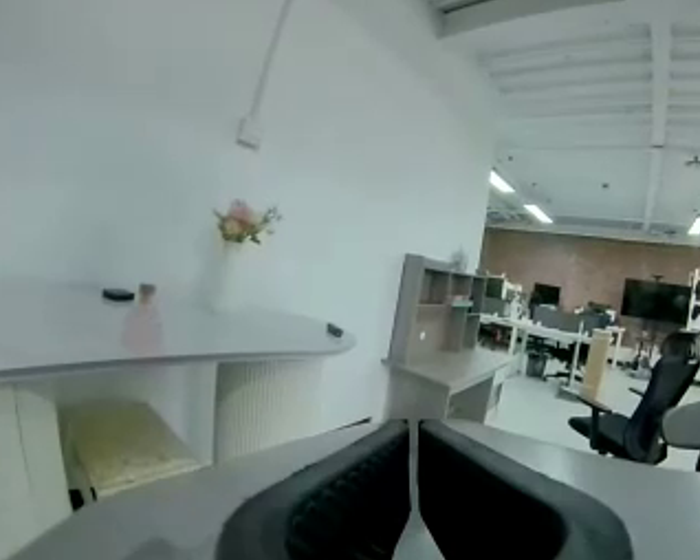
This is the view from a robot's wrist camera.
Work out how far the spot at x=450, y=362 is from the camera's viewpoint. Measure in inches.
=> About 75 in.
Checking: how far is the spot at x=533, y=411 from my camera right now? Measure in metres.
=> About 2.74 m.
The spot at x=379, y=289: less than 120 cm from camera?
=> No.
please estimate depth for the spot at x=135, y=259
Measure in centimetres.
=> About 94 cm.
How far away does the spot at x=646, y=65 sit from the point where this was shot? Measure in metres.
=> About 1.41 m.
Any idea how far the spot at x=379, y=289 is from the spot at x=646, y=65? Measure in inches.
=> About 91 in.
